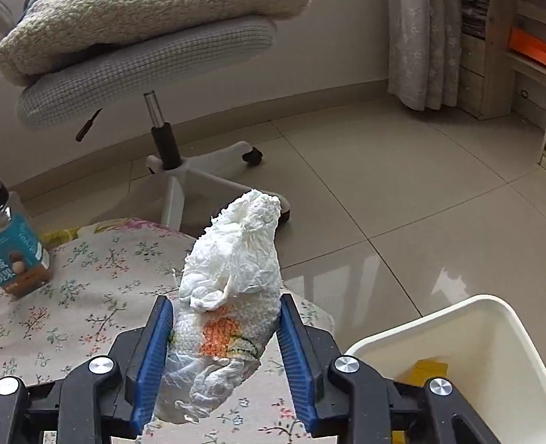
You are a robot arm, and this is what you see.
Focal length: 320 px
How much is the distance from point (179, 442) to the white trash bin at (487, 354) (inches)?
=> Around 14.2 inches.
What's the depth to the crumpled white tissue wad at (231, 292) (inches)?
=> 4.0 inches.
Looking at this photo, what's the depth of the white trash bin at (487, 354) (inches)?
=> Depth: 12.3 inches.
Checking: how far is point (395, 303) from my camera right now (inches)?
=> The camera is 24.2 inches from point (395, 303).
